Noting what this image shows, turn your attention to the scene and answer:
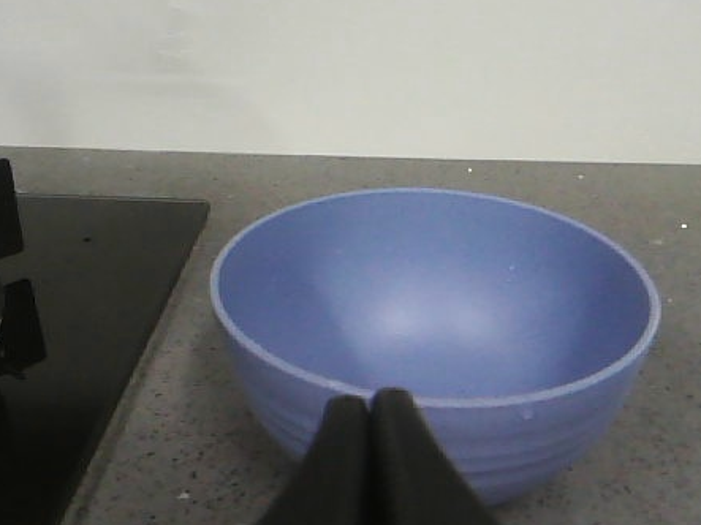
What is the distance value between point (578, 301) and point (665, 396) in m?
0.066

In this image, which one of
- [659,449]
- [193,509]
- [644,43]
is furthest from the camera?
[644,43]

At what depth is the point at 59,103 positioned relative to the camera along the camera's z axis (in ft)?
1.881

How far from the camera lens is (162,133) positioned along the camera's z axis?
585 millimetres

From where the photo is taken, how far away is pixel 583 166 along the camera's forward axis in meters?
0.571

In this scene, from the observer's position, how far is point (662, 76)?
54.6cm

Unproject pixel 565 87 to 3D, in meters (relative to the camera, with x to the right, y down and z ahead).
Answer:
(0.157, -0.127, 0.557)

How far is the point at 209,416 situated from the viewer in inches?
12.29

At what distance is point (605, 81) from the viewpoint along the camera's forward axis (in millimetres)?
552

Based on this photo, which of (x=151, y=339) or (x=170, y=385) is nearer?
(x=170, y=385)

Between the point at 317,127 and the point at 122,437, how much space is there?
335 millimetres

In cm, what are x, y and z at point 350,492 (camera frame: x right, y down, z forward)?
(0.0, 2.5, 8.5)

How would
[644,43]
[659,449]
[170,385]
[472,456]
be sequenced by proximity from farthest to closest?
[644,43], [170,385], [659,449], [472,456]

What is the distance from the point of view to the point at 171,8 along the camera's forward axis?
21.46 inches

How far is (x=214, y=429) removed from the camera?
30.5 cm

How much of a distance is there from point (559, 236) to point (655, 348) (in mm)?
91

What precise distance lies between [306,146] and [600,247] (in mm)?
333

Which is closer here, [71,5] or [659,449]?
[659,449]

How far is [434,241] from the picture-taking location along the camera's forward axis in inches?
13.03

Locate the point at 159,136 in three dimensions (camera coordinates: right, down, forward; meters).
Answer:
(-0.144, -0.095, 0.586)

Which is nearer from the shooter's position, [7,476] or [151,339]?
[7,476]

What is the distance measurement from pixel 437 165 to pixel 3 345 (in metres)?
0.330

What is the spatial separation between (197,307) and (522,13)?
31.5 cm
